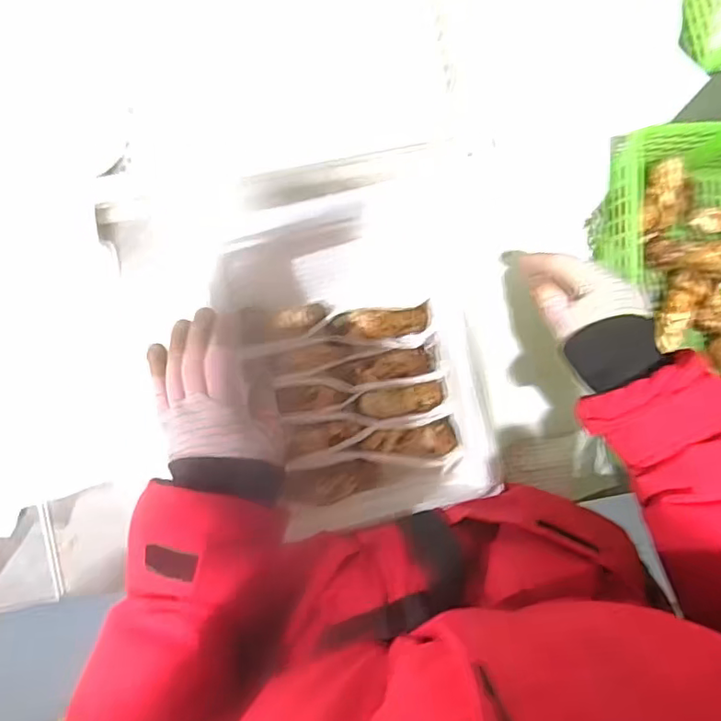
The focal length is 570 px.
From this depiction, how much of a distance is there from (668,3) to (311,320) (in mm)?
528

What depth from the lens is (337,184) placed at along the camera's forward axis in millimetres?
591

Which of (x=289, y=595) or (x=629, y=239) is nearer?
(x=289, y=595)

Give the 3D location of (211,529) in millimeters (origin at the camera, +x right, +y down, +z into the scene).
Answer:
(-97, 111, 375)

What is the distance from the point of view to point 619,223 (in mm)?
562

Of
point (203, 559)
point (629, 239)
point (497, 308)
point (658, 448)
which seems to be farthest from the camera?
point (497, 308)

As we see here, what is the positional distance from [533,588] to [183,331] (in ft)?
1.03

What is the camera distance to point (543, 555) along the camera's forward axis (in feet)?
1.29

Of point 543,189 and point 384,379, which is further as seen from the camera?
point 543,189

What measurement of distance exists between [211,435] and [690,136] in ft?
1.67

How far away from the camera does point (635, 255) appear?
52.9 centimetres

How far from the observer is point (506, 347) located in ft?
1.98

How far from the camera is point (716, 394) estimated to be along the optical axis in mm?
393

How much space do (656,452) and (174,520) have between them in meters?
0.34

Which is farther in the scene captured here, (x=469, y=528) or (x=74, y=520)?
(x=74, y=520)

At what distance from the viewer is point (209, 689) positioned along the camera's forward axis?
0.36 meters

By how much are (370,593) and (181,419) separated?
7.18 inches

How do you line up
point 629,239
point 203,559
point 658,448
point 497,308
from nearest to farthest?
point 203,559, point 658,448, point 629,239, point 497,308

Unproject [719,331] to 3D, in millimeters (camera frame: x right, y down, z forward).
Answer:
(371, -30, 590)

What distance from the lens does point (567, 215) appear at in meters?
0.64

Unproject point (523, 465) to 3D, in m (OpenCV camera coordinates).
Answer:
(0.172, 0.111, 0.601)

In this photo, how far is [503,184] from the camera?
0.61 meters

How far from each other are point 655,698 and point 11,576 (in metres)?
0.64
